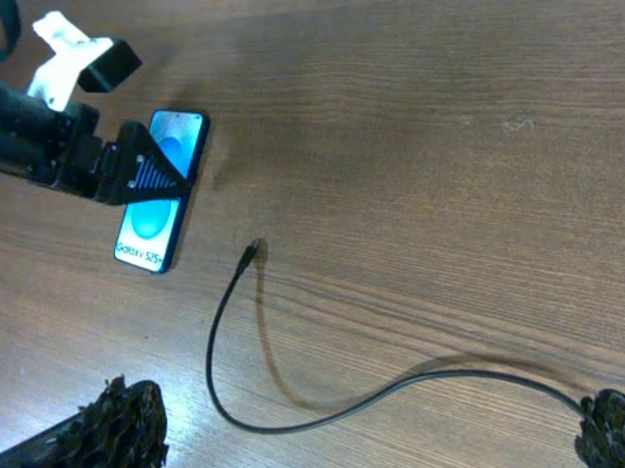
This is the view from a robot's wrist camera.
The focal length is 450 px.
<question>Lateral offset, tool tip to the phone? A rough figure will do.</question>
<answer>Maybe 23 cm left.</answer>
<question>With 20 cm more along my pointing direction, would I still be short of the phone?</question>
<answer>Yes.</answer>
